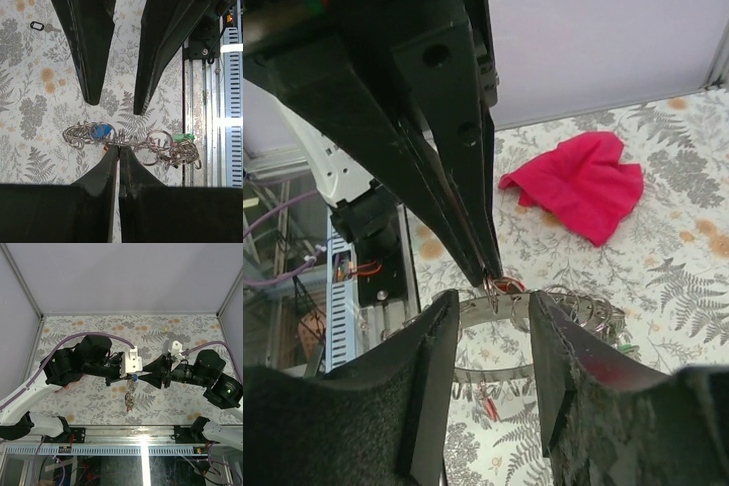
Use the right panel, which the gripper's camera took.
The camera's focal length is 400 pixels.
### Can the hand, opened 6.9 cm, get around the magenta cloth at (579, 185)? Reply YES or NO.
NO

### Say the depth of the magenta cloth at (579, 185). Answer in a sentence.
The depth is 63.9 cm.

